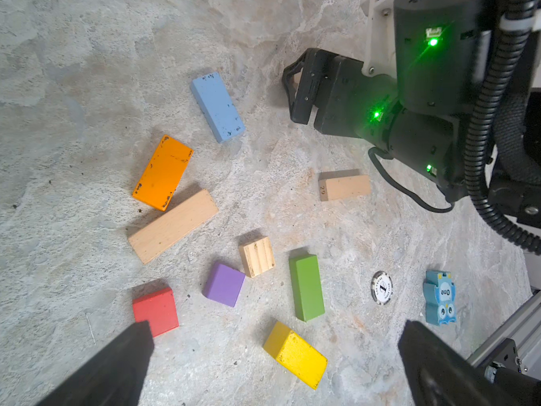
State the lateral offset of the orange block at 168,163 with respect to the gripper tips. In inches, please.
3.7 in left.

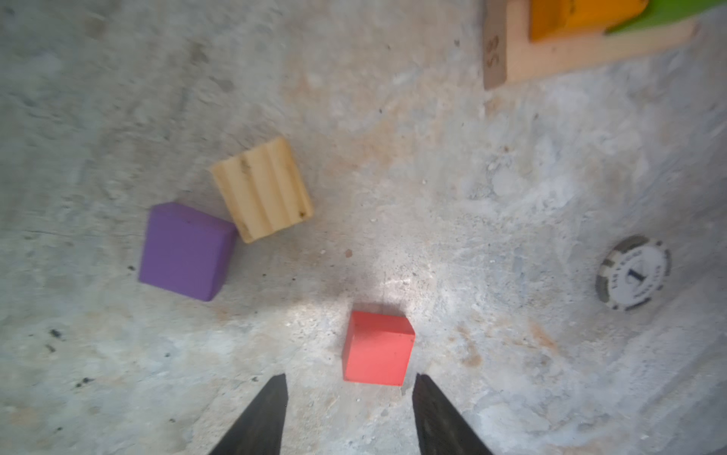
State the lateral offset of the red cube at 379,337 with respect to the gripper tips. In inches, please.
0.6 in right.

